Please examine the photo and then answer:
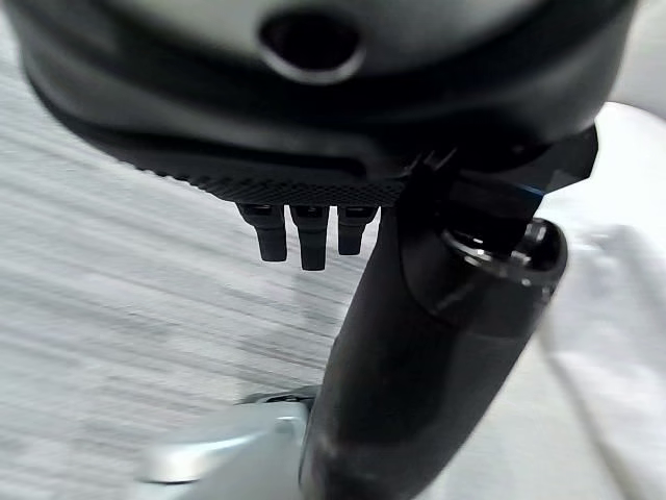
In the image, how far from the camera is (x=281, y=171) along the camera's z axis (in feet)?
0.220

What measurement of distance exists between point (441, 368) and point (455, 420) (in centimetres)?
2.1

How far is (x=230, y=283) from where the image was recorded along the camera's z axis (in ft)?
1.927

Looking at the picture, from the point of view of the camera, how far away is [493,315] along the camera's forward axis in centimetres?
7.1

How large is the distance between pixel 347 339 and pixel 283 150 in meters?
0.058

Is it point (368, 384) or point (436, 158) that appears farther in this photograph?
point (368, 384)

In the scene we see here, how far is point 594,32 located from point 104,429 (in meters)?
0.676

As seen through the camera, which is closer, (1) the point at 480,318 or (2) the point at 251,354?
(1) the point at 480,318

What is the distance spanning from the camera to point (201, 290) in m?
0.573

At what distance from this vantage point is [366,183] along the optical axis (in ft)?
0.238

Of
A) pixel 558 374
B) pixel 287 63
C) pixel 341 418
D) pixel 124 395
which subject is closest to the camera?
pixel 287 63

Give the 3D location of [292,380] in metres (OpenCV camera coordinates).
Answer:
(-0.100, 0.215, 0.570)

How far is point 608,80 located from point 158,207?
66.4cm

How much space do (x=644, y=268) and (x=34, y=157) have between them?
854 millimetres

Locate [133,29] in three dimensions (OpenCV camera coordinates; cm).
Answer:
(-3.1, -3.3, 4.5)

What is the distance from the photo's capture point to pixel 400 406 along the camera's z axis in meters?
0.089

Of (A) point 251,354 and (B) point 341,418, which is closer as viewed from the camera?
(B) point 341,418

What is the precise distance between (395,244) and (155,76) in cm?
5.4

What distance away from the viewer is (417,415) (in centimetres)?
8.9

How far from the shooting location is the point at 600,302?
235 mm

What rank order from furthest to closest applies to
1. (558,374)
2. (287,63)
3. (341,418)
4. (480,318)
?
1. (558,374)
2. (341,418)
3. (480,318)
4. (287,63)

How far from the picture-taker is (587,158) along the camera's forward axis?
0.220 ft

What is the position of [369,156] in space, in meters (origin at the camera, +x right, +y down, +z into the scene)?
(0.004, -0.021, 0.062)
